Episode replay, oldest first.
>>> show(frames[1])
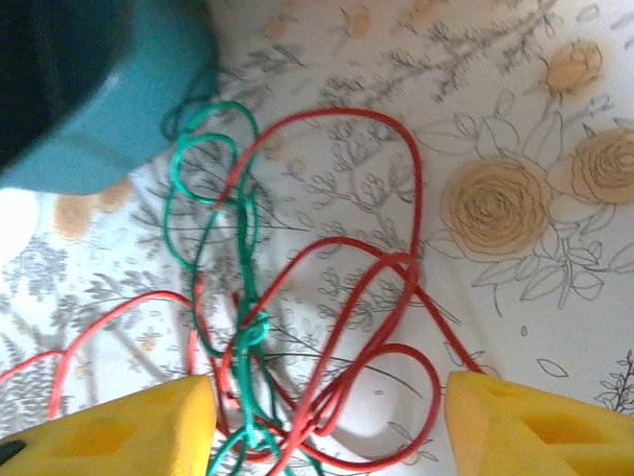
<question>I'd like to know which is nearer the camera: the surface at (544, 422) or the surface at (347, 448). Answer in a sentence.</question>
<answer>The surface at (544, 422) is closer to the camera.</answer>
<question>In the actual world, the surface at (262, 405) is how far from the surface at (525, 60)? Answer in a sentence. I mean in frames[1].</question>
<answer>I get 18.5 centimetres.</answer>
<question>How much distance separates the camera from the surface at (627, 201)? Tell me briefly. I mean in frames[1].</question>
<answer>Approximately 13.3 centimetres.</answer>
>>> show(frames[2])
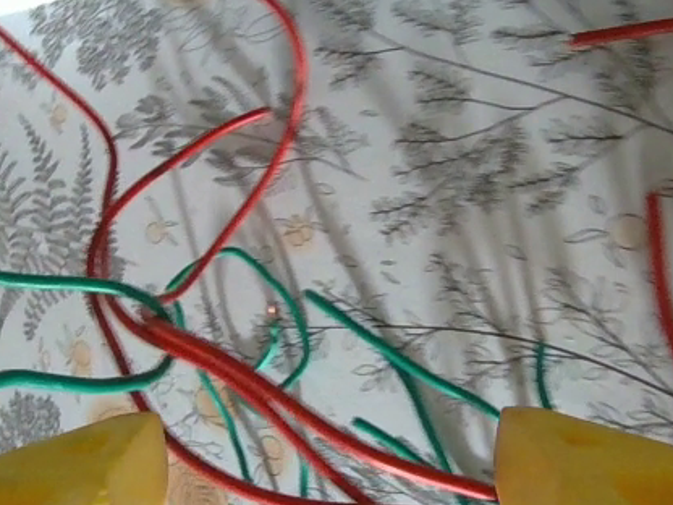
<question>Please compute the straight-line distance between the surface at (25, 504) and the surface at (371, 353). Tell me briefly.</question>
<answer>13.0 centimetres or so.</answer>
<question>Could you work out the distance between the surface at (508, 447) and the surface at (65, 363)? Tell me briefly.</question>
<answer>About 22.4 centimetres apart.</answer>
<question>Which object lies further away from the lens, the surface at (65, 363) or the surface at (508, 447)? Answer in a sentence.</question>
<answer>The surface at (65, 363) is further.</answer>
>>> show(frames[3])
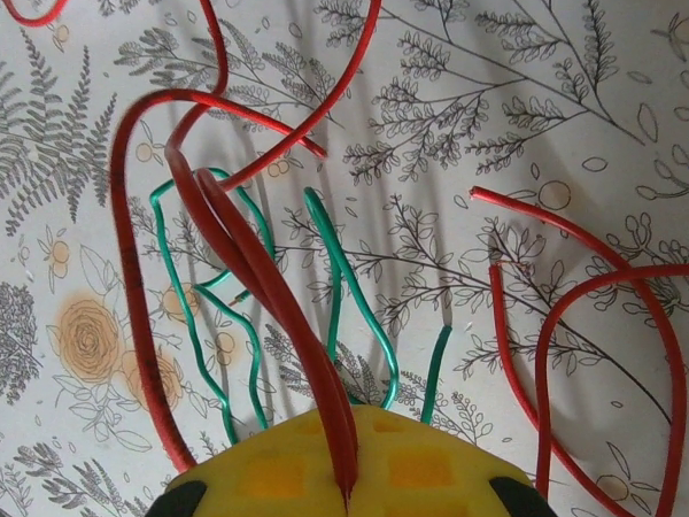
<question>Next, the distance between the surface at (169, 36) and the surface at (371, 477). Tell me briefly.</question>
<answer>18.6 centimetres or so.</answer>
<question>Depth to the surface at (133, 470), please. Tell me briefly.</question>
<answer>Estimated at 19.8 centimetres.</answer>
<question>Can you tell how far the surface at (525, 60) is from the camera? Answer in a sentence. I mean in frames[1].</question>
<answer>I'd say 15.2 centimetres.</answer>
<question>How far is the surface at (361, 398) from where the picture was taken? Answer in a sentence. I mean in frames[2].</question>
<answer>I'd say 19.6 centimetres.</answer>
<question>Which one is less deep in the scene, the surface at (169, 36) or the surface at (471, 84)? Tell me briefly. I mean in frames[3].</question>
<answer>Should be the surface at (471, 84).</answer>
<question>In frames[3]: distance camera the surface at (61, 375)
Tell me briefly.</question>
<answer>About 21.1 centimetres from the camera.</answer>
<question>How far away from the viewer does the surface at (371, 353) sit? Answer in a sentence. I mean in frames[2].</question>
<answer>It's roughly 19.3 centimetres from the lens.</answer>
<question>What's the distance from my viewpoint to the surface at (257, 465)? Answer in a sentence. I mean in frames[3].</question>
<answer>I'd estimate 6.9 centimetres.</answer>
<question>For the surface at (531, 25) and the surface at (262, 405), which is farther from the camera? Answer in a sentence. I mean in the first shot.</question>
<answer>My answer is the surface at (262, 405).</answer>
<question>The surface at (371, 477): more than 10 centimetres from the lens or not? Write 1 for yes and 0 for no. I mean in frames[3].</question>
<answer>0</answer>
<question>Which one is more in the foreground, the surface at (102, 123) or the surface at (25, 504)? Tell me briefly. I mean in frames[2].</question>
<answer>Going with the surface at (25, 504).</answer>
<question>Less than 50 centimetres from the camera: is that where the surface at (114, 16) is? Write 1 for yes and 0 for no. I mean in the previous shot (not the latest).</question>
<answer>1</answer>
